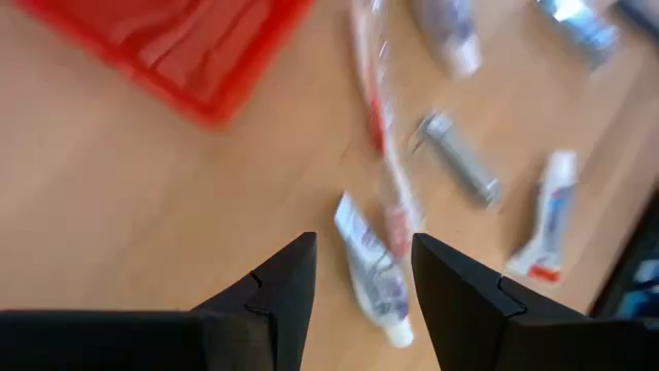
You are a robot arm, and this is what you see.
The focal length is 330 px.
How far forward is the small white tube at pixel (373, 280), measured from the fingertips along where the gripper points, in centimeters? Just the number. 7.3
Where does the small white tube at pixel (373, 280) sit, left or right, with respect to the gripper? right
